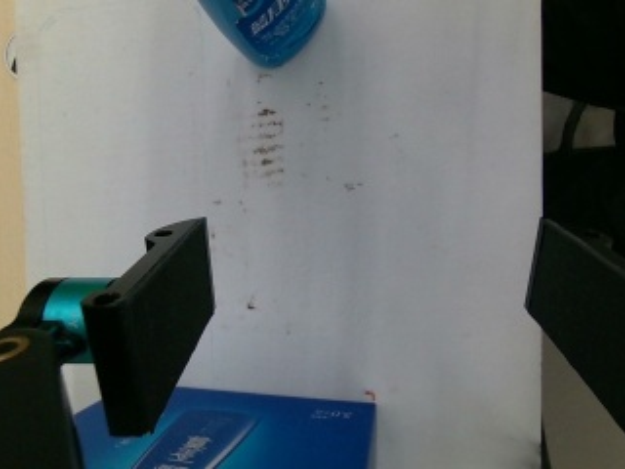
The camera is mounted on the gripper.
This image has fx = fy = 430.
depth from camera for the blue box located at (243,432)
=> ~13.0in.
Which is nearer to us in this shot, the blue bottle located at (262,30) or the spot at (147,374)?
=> The spot at (147,374).
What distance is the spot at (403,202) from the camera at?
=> ~14.5in.
